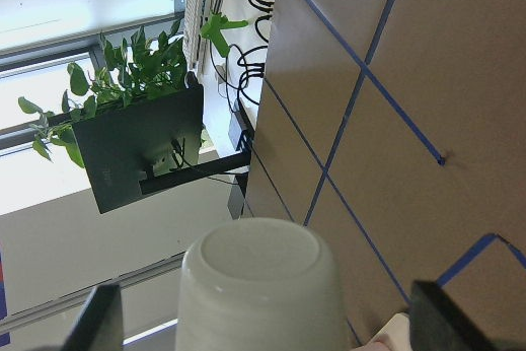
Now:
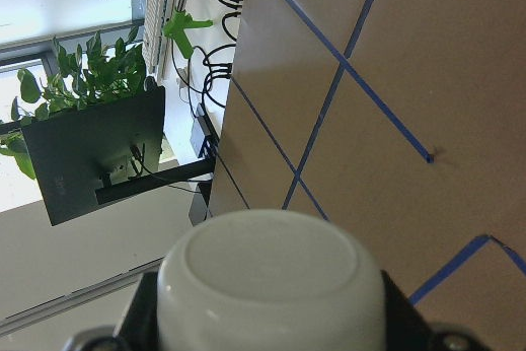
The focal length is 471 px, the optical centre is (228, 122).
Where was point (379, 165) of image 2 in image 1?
[398, 165]
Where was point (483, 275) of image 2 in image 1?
[492, 270]
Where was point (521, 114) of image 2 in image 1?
[520, 123]
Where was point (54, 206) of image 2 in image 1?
[102, 196]
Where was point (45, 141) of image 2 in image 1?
[93, 137]
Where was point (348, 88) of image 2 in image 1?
[368, 93]
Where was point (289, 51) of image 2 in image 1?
[315, 55]
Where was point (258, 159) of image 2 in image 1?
[290, 155]
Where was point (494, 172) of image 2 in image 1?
[498, 176]
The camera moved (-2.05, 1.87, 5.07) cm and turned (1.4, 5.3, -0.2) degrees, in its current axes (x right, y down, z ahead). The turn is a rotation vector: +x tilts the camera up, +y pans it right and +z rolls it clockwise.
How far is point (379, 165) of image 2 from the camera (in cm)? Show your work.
Match in image 1: (398, 165)
Lens distortion: small
Without the rotation = (398, 165) rotated by (-1.4, -5.3, 0.2) degrees = (350, 176)
Parallax in x = 350 − 379 = -29 px
Pixels from centre = 350 − 228 = 122 px
Depth = (focal length × move right − pixels from centre × move ahead) ÷ parallax = (471 × (-2.05) − 122 × 5.07) ÷ (-29) = (-965.55 − 618.54) ÷ (-29) = -1584.09 ÷ (-29) = 54.6 cm
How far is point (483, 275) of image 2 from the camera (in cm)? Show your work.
Match in image 1: (492, 270)
Lens distortion: small
Without the rotation = (492, 270) rotated by (-1.4, -5.3, 0.2) degrees = (439, 276)
Parallax in x = 439 − 483 = -44 px
Pixels from centre = 439 − 228 = 211 px
Depth = (focal length × move right − pixels from centre × move ahead) ÷ parallax = (471 × (-2.05) − 211 × 5.07) ÷ (-44) = (-965.55 − 1069.77) ÷ (-44) = -2035.32 ÷ (-44) = 46.3 cm
